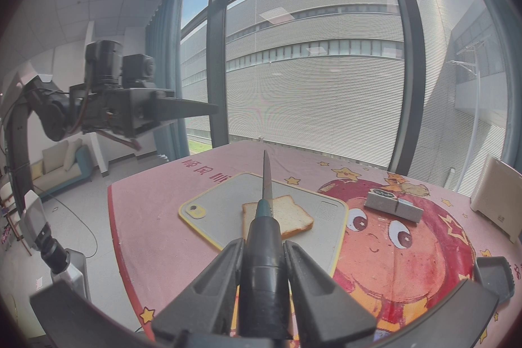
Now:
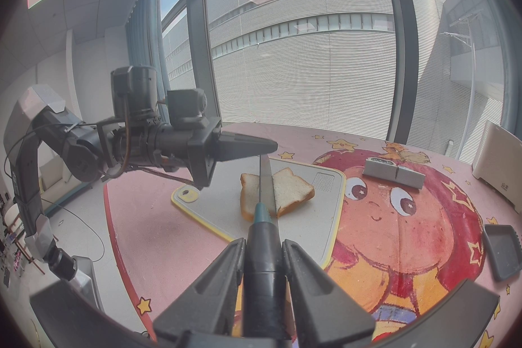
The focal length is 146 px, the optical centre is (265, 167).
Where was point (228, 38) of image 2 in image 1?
[242, 53]
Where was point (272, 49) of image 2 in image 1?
[285, 70]
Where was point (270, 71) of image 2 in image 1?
[281, 91]
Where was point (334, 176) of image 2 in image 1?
[336, 206]
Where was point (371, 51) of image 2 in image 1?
[380, 80]
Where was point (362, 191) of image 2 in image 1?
[362, 223]
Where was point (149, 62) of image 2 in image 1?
[164, 66]
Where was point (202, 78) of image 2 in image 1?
[214, 89]
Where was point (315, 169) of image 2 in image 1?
[319, 197]
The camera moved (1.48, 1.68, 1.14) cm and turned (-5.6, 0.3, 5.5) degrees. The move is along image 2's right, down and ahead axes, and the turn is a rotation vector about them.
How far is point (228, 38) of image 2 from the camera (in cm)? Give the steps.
Match in image 1: (242, 53)
Lens distortion: too large to triangulate
Depth by eye ~ 91.6 cm
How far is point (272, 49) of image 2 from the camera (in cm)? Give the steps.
Match in image 1: (285, 70)
Lens distortion: too large to triangulate
Depth by eye ~ 81.5 cm
